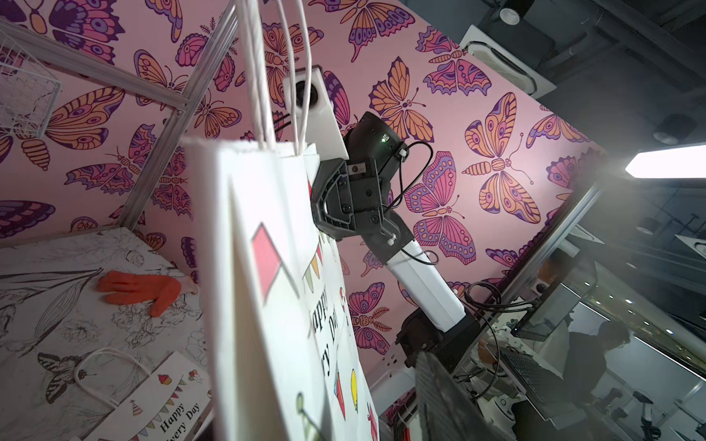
> What depth would a depth sensor at the camera report for the spot at pixel (615, 17)?
(1) 1575mm
(2) 1020mm
(1) 1575mm
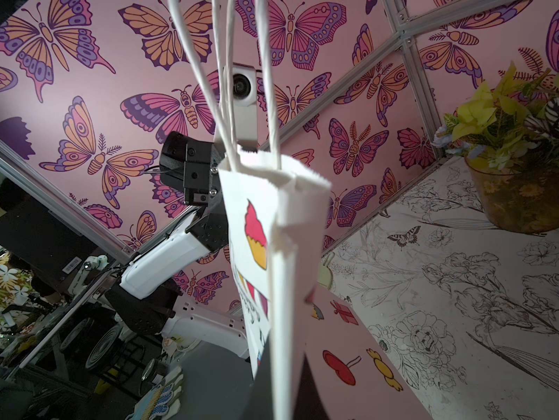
> What depth would a depth sensor at the camera report for the spot at pixel (440, 51)?
(1) 1740mm
(2) 861mm
(3) 606mm
(4) 1224mm
(3) 606mm
